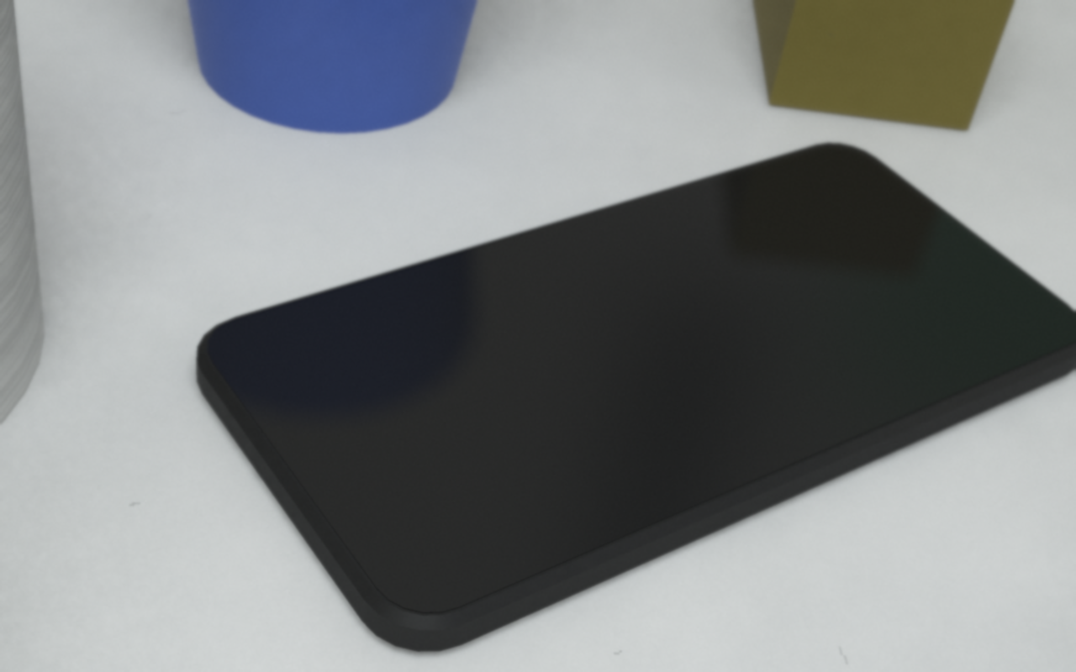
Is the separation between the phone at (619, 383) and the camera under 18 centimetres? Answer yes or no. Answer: No.
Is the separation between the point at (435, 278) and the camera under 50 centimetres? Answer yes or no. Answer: Yes.
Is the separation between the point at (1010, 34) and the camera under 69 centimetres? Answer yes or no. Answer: Yes.
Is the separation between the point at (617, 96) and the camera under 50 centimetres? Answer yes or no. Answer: Yes.
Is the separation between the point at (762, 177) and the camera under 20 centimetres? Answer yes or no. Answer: No.
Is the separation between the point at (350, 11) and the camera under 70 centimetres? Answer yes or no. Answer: Yes.
